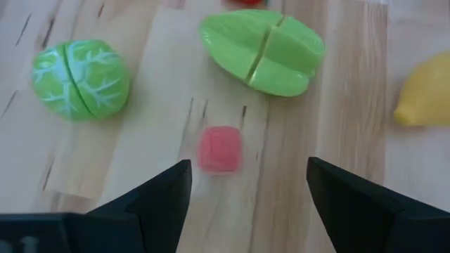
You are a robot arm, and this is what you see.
<question>If this photo were printed mirror-reversed across a two-page spread, which page would the smooth lemon be on, left or right?</question>
<answer>left</answer>
<question>When a scanner sweeps this picture from top to bottom, does it reach the smooth lemon earlier than the soft-edged pink cube seen at (219, 149)?</question>
<answer>yes</answer>
<question>Of the two upright gridlines in a rule-of-thirds overlay, which one, right or left, is more distant from the smooth lemon?</question>
<answer>left</answer>
